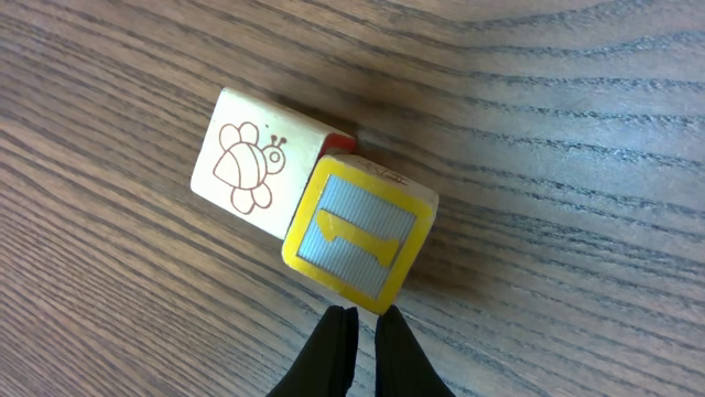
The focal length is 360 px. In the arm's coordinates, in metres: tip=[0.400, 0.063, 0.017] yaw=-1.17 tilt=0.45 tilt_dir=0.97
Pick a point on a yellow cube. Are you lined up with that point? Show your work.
Yellow cube: at (358, 234)
Spot straight below the gripper: (368, 297)
Error right in the picture: about 0.005 m, ignoring height (the point only appears left of the landing spot because of the viewpoint)
Error up in the picture: about 0.026 m
Picture right, in the arm's axes = (cos(yaw), sin(yaw)) = (cos(-1.17), sin(-1.17)) = (0.390, -0.921)
Picture up, in the arm's axes = (-sin(yaw), cos(yaw)) = (0.921, 0.390)
Move = error right * picture right + error up * picture up = 0.005 * (0.390, -0.921) + 0.026 * (0.921, 0.390) = (0.026, 0.006) m
Target = tip + move = (0.400, 0.063) + (0.026, 0.006) = (0.426, 0.069) m
Distance to move = sqrt(0.026^2 + 0.006^2) = 0.027 m
Lined up (within 0.02 m)? 0.027 >= 0.02, so no
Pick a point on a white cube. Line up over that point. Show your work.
White cube: at (245, 165)
Spot straight below the gripper: (368, 297)
Error right in the picture: about -0.025 m
Error up in the picture: about 0.042 m
Picture right, in the arm's axes = (cos(yaw), sin(yaw)) = (cos(-1.17), sin(-1.17)) = (0.390, -0.921)
Picture up, in the arm's axes = (-sin(yaw), cos(yaw)) = (0.921, 0.390)
Move = error right * picture right + error up * picture up = -0.025 * (0.390, -0.921) + 0.042 * (0.921, 0.390) = (0.029, 0.039) m
Target = tip + move = (0.400, 0.063) + (0.029, 0.039) = (0.429, 0.102) m
Distance to move = sqrt(0.029^2 + 0.039^2) = 0.049 m
Lined up already (within 0.02 m)? 0.049 >= 0.02, so no
